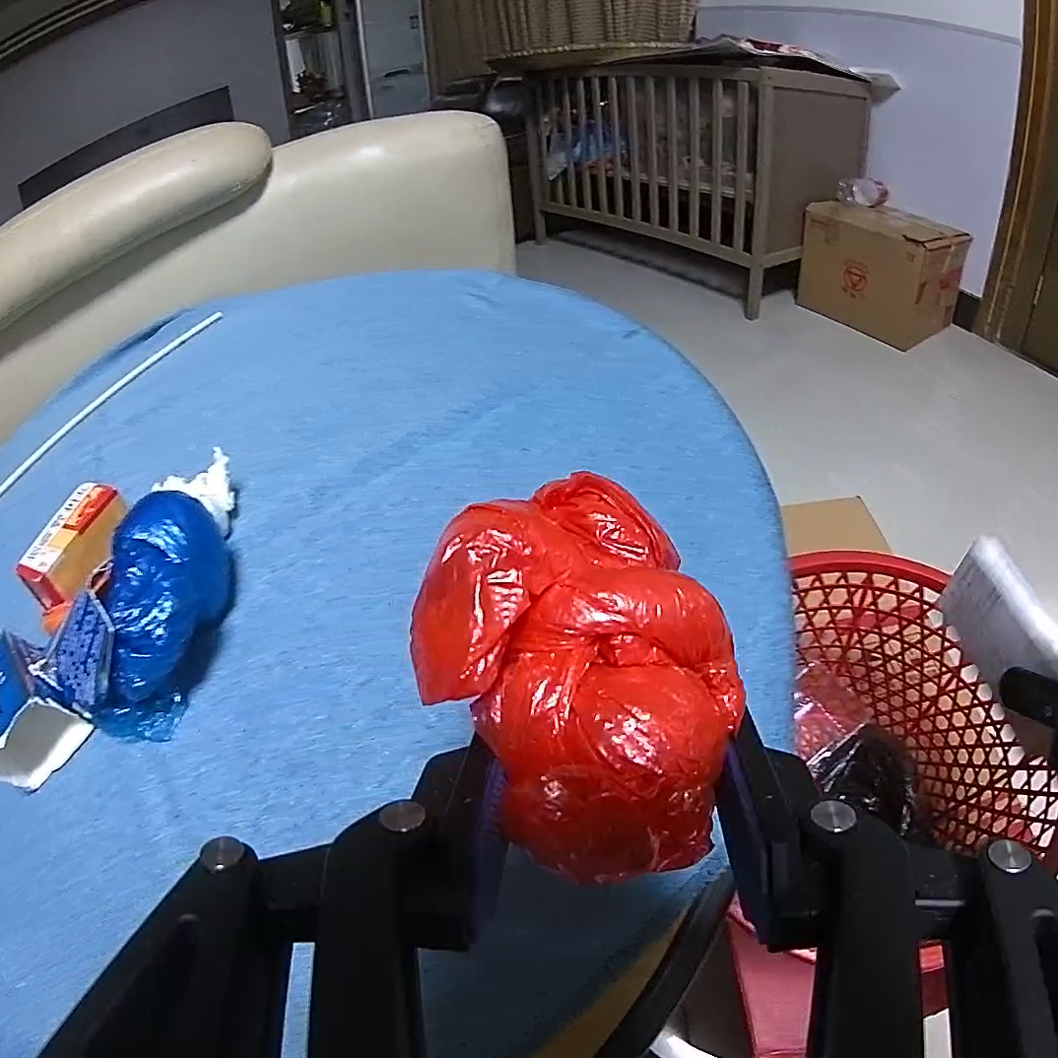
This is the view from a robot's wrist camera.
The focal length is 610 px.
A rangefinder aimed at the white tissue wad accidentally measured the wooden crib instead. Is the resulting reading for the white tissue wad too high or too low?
too high

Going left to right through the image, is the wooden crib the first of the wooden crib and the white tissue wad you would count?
no

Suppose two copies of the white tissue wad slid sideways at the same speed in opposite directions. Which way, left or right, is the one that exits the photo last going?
right

